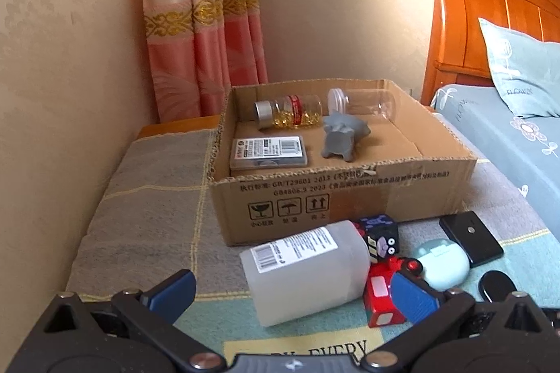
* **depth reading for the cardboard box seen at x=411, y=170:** 24.5 centimetres
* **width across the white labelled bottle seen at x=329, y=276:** 8.1 centimetres
